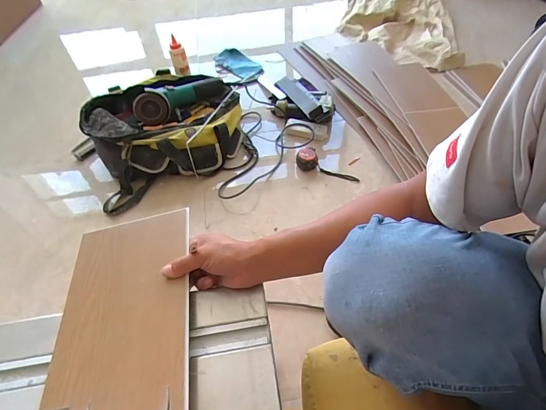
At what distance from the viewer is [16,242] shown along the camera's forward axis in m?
0.865

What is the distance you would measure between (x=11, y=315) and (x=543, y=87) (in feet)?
3.219

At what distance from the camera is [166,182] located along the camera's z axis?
948 millimetres

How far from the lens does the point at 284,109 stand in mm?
1100

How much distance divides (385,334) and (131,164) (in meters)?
0.846

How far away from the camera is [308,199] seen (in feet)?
3.000

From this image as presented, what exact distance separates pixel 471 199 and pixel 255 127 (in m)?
0.887

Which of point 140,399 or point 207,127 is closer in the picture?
point 140,399

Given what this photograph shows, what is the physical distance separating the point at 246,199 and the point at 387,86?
2.080 ft

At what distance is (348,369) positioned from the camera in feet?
1.444

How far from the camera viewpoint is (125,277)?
18.82 inches

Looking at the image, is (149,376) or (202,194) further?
(202,194)

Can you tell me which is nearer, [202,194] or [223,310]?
[223,310]

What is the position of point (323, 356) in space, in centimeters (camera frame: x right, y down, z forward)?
(7.1, 21.3, 46.5)

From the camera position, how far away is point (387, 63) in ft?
3.989

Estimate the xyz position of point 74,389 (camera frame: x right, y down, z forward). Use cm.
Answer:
(-23.5, 21.9, 39.4)

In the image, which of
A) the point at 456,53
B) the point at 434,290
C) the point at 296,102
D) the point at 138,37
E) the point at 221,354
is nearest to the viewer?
the point at 434,290

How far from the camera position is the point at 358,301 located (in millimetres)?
272

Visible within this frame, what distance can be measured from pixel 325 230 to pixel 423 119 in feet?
2.453

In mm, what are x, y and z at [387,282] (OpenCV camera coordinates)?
(91, 62, 264)

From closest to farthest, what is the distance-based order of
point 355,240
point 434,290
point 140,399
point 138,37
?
1. point 434,290
2. point 355,240
3. point 140,399
4. point 138,37

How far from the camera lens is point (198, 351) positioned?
423mm

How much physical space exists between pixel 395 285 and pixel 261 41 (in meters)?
2.799
